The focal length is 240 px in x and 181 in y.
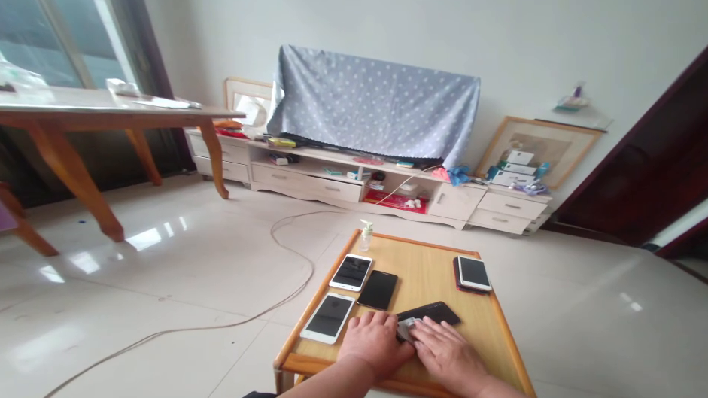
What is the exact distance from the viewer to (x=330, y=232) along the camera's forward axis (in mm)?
1649

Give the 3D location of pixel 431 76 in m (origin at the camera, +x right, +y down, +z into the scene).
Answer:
(0.492, -0.982, 1.628)

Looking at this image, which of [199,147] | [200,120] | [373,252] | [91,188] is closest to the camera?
[373,252]

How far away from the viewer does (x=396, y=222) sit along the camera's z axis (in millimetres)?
1854

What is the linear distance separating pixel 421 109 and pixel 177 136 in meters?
2.168

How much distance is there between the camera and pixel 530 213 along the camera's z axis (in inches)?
69.62

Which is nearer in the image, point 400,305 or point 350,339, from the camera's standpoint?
point 350,339

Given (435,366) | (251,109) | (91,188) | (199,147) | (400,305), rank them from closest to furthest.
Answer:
(435,366) < (400,305) < (91,188) < (199,147) < (251,109)

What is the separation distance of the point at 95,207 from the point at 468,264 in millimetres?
1762

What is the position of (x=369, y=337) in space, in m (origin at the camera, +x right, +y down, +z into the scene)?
(0.025, 0.302, 0.349)

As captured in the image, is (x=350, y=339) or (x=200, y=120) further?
(x=200, y=120)

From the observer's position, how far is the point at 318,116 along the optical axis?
1.904m

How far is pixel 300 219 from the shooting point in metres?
1.799

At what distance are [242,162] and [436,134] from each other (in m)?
1.580

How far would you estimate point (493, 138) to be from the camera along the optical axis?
1912 millimetres

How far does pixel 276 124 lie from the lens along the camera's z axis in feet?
6.893

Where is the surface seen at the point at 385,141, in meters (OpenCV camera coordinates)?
(0.252, -0.550, 1.892)

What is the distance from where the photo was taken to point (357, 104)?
5.989ft

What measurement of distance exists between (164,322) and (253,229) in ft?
2.869

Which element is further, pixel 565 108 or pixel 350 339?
pixel 565 108

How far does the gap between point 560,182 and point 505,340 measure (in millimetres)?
2108

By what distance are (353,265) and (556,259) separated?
2030 mm

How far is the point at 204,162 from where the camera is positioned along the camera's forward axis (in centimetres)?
232.7
